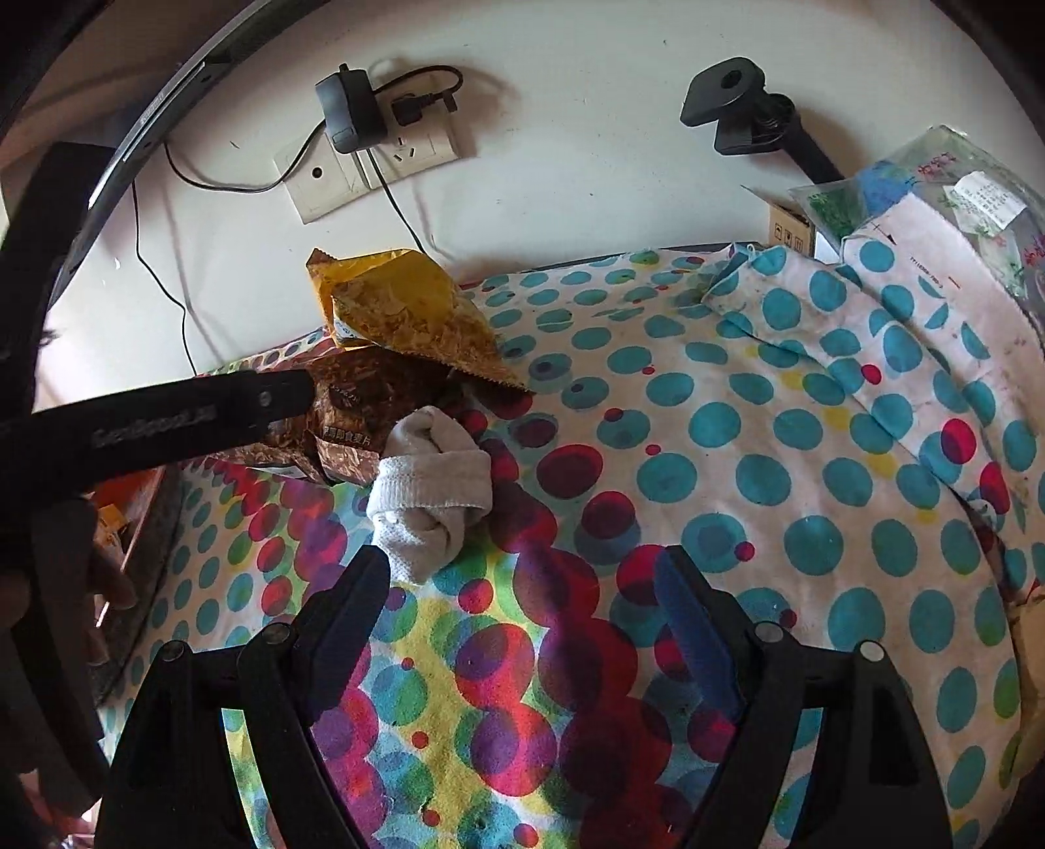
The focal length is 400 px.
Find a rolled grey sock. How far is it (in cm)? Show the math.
Location: (431, 482)
Edge pixels: (379, 465), (466, 530)
Size in the image = sqrt((466 - 379)**2 + (530 - 465)**2) = 109 px
Real size ~ 4.2 cm
Depth = focal length * real size / size in the image = 400 * 4.2 / 109 = 15.4 cm
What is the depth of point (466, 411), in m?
0.200
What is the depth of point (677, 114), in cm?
22.1
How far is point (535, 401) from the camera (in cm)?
20.7
